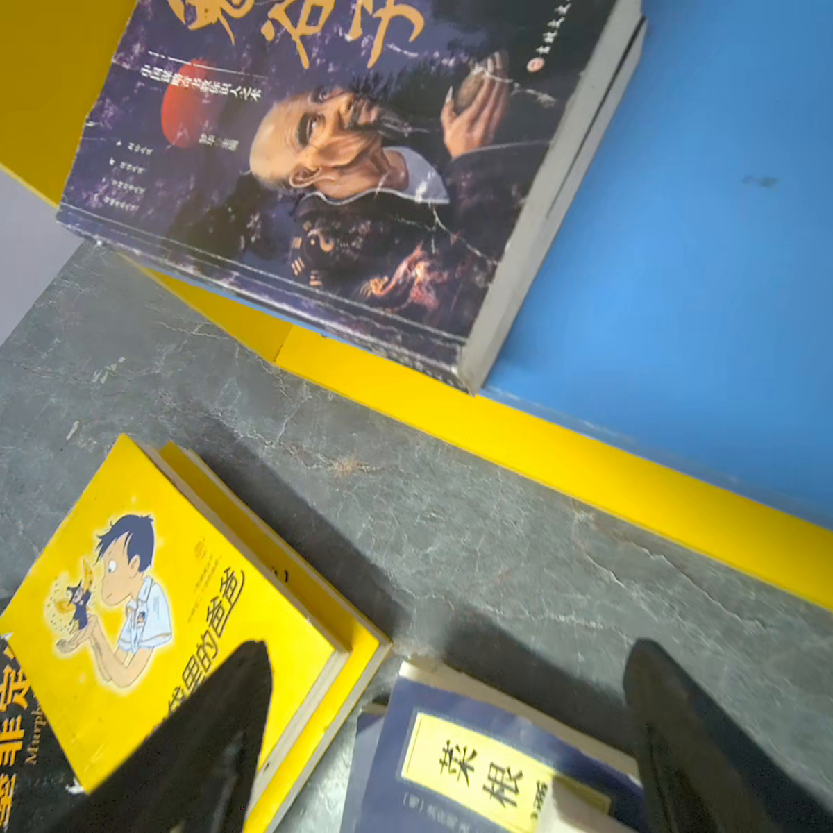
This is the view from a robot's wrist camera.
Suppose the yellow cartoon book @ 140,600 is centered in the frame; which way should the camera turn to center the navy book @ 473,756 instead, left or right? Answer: right
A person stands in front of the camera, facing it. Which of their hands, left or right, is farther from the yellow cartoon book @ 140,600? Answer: left
